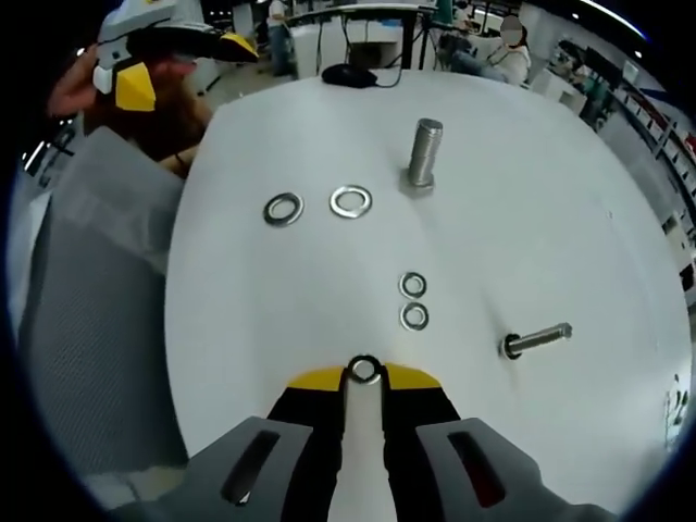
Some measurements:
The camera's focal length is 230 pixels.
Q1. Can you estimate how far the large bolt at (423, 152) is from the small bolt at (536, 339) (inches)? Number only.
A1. 5.8

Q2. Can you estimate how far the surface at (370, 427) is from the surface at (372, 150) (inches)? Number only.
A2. 9.6

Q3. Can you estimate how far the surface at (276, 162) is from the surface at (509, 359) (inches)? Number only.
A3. 10.8

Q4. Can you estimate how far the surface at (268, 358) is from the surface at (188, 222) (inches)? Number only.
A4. 6.6

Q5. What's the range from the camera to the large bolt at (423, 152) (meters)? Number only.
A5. 0.153

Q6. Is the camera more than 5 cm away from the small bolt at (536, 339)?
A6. Yes.

